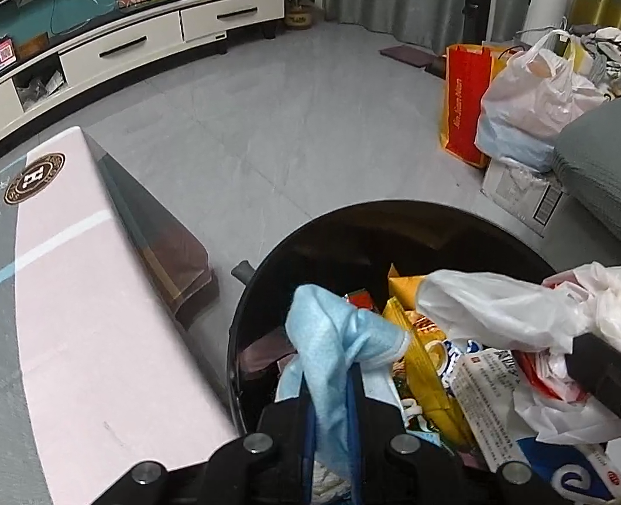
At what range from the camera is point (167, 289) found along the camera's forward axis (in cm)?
54.5

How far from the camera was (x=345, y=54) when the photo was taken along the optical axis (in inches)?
64.65

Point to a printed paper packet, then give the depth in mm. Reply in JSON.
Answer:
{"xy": [487, 395], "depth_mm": 167}

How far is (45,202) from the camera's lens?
0.26 metres

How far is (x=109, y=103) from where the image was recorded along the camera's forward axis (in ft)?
4.48

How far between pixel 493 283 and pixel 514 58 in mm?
774

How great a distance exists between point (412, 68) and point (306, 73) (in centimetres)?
53.7

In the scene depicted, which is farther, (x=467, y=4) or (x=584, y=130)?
(x=467, y=4)

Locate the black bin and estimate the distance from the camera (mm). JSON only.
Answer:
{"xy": [253, 318], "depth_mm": 182}

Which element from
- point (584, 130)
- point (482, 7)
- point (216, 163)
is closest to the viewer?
point (584, 130)

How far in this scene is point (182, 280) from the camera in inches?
22.44

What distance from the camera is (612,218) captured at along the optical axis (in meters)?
0.40

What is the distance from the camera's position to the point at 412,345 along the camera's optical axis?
196mm

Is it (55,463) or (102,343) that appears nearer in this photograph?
(55,463)

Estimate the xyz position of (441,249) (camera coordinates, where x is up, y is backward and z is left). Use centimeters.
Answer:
(0.3, -25.0, -9.5)

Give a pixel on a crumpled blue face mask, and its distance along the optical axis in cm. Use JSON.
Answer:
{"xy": [329, 342], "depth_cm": 10.3}

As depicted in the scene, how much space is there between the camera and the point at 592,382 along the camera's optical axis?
0.291ft

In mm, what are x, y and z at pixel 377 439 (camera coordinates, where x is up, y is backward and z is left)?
(-44, -75, -15)

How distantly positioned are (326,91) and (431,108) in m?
0.41

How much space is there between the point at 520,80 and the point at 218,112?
38.66 inches
